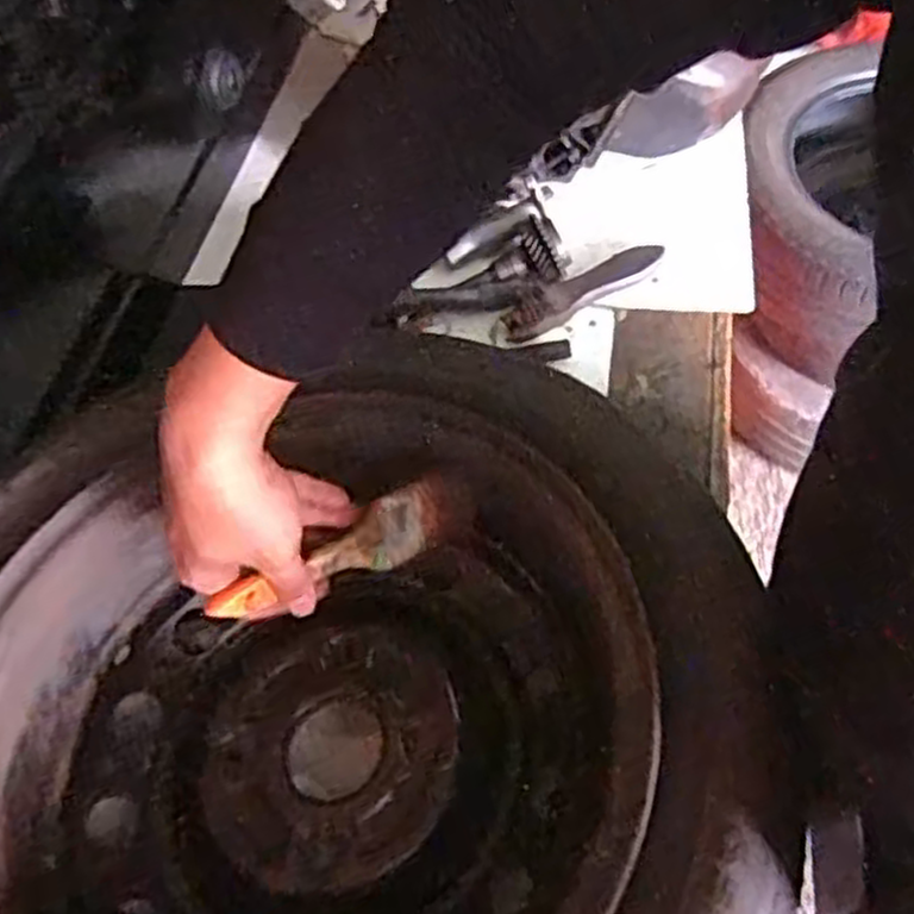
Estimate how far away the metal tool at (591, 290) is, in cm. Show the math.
Edge pixels: (503, 330), (664, 249)
True span across the view: about 17.7 cm
Apparent span = sqrt((664 - 503)^2 + (330 - 249)^2) = 180 px
Focal length: about 920 px
Distance from the camera = focal length * true span / apparent span = 920 * 17.7 / 180 = 90.5 cm
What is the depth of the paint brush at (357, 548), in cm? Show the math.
Edge pixels: (209, 619), (462, 491)
True span across the view: about 16.8 cm
Apparent span = sqrt((462 - 209)^2 + (619 - 491)^2) = 284 px
Distance from the camera = focal length * true span / apparent span = 920 * 16.8 / 284 = 54.4 cm
